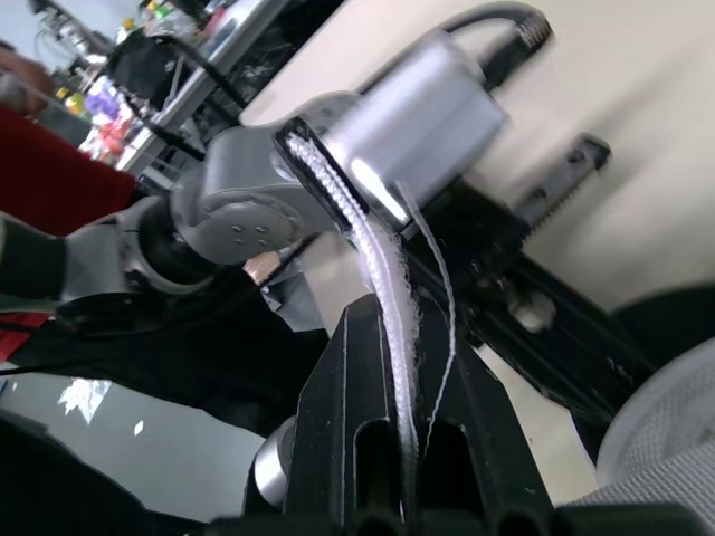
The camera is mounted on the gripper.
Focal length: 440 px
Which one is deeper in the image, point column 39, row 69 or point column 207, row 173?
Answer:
point column 39, row 69
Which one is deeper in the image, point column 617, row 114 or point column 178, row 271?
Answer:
point column 178, row 271
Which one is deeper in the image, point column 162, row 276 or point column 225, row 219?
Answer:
point column 162, row 276
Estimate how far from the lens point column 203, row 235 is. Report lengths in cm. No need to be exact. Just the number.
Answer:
23
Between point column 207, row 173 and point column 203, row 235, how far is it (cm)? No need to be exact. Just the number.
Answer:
3
